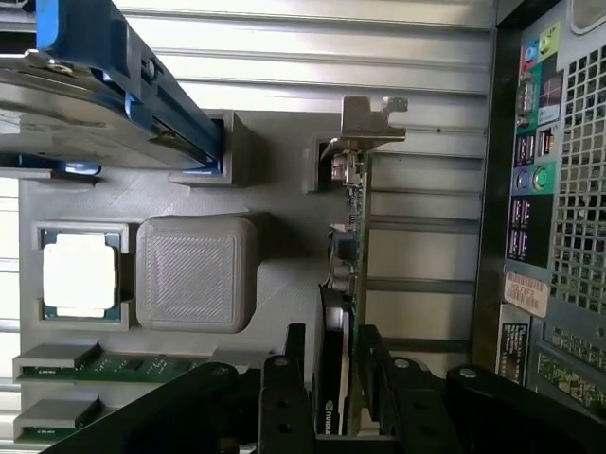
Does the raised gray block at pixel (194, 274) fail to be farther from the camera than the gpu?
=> yes
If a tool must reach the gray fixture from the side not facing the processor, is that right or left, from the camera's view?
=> right
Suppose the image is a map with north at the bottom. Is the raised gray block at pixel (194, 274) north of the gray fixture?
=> yes
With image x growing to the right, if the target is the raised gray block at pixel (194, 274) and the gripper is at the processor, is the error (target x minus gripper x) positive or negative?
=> positive
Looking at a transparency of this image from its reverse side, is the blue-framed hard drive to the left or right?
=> right
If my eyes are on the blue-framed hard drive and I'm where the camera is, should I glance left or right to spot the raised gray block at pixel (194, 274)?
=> right
